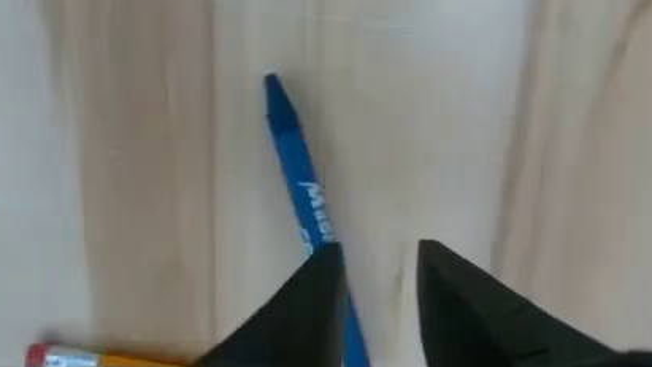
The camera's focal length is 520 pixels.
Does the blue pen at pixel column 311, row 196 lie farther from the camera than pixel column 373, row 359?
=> no
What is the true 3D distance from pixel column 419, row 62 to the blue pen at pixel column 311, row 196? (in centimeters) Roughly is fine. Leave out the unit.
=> 4
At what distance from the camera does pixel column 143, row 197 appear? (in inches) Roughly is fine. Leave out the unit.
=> 5
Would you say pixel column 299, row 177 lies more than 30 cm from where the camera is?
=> no
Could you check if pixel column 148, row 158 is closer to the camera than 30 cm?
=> yes
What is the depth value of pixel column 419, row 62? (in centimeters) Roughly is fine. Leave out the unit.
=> 13
